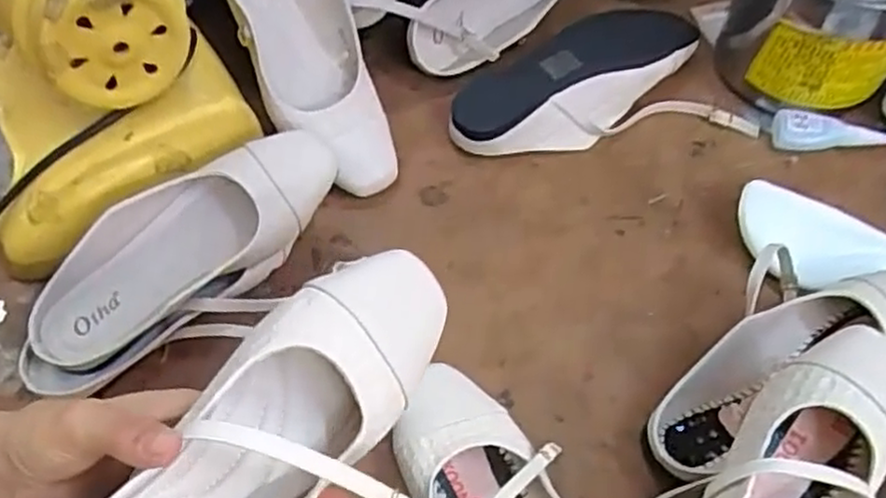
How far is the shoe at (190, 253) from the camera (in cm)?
50.1
